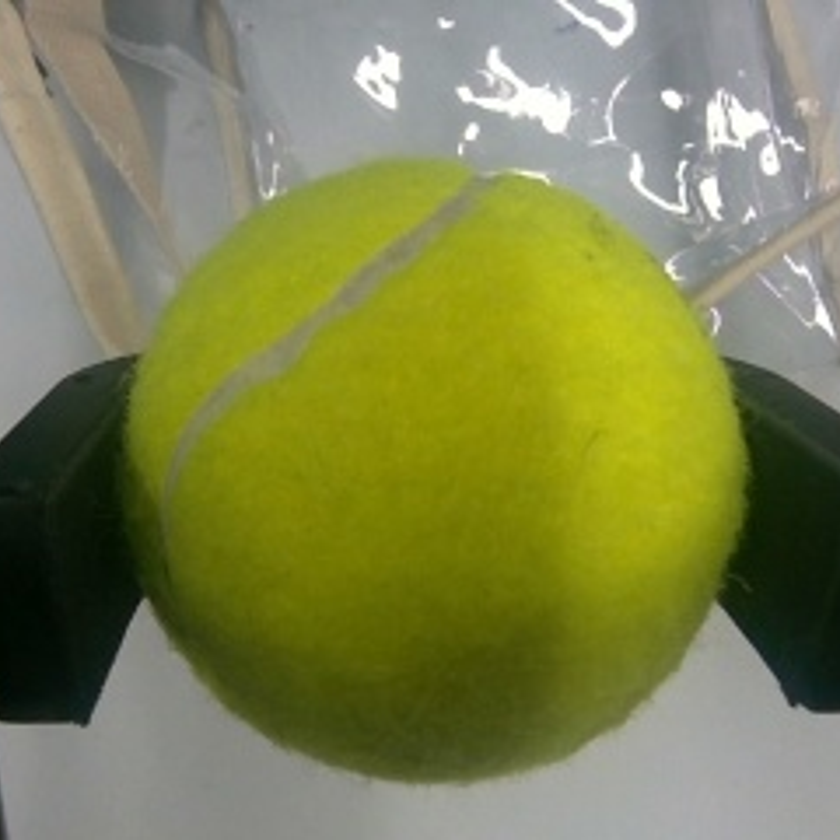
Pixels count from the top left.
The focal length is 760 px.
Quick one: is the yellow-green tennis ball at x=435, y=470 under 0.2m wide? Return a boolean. True
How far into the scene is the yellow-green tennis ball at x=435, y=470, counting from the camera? About 68mm
